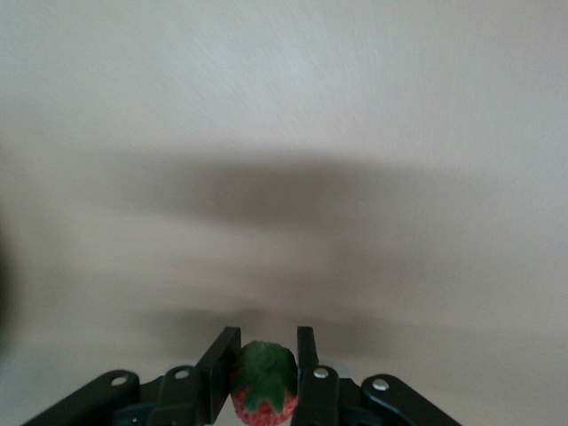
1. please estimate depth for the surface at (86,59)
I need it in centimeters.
14.7 centimeters
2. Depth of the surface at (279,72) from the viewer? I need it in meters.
0.149 meters
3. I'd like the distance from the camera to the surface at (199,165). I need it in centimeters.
15.8 centimeters
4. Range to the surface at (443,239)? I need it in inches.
6.6 inches
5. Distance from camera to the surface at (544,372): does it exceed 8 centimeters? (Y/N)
Y
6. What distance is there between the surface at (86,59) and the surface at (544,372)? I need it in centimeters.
27.5 centimeters
